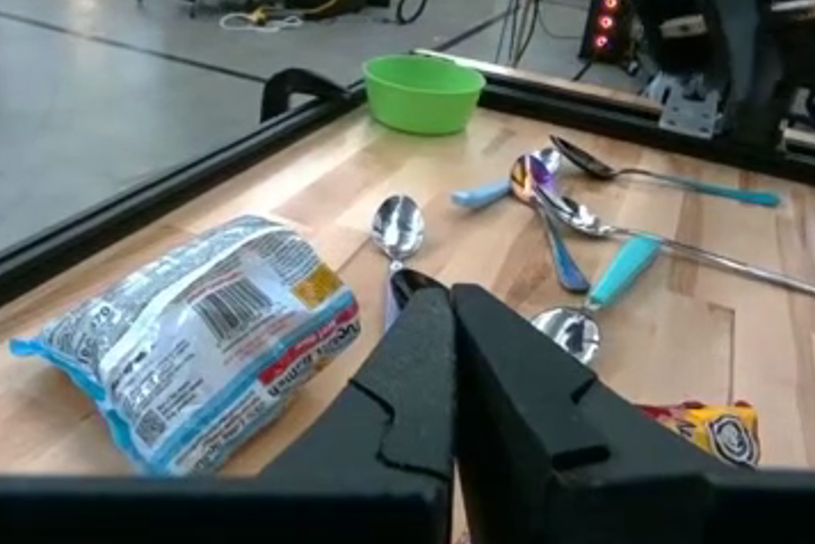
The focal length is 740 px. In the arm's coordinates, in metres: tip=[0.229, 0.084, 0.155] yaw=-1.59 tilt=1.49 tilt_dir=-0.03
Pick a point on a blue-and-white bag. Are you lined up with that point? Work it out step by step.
Blue-and-white bag: at (199, 339)
Where the gripper would land if it went straight down: below the picture
Gap right in the picture ~ -0.072 m
Gap up in the picture ~ 0.157 m
Picture right, in the arm's axes = (cos(yaw), sin(yaw)) = (cos(-1.59), sin(-1.59)) = (-0.019, -1.000)
Picture up, in the arm's axes = (-sin(yaw), cos(yaw)) = (1.000, -0.019)
Move = gap right * picture right + gap up * picture up = -0.072 * (-0.019, -1.000) + 0.157 * (1.000, -0.019) = (0.158, 0.069) m
Target = tip + move = (0.229, 0.084) + (0.158, 0.069) = (0.387, 0.153) m
Distance to move = sqrt(0.158**2 + 0.069**2) = 0.172 m
Lined up (within 0.02 m)? 0.172 >= 0.02, so no
